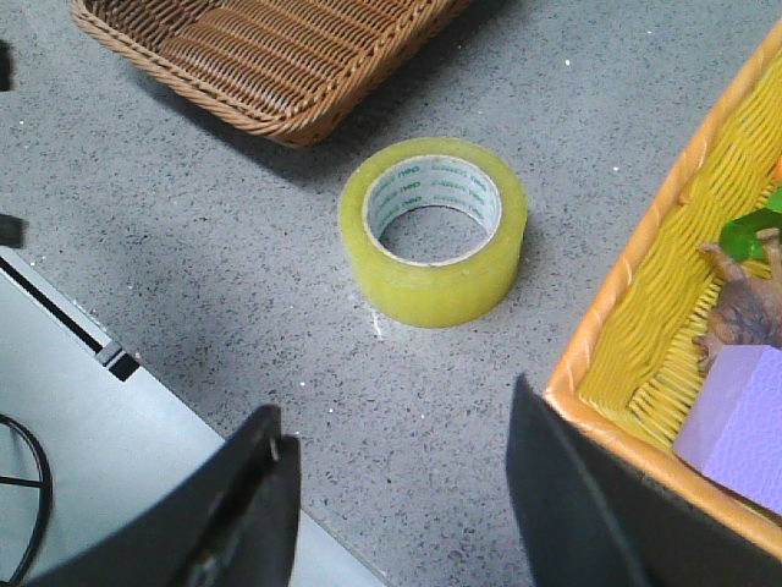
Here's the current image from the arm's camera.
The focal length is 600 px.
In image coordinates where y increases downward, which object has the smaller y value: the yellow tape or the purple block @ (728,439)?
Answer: The yellow tape
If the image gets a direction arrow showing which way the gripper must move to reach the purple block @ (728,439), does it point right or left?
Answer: Right
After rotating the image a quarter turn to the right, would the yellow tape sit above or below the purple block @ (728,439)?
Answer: Above
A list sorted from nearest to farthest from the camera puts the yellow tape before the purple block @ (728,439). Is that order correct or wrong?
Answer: Wrong
